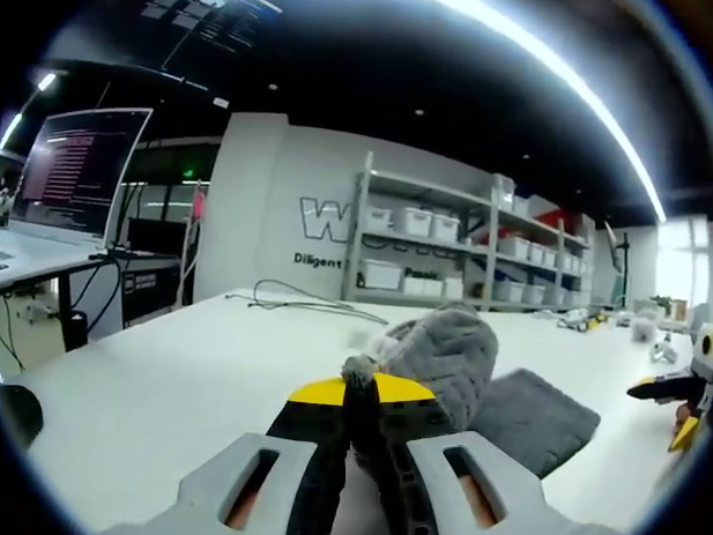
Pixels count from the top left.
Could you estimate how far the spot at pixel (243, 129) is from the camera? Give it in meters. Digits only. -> 2.64
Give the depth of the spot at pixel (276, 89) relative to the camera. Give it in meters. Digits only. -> 2.38
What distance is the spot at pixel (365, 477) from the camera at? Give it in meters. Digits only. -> 0.14
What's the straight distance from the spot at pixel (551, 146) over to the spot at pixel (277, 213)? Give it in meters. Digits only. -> 3.90
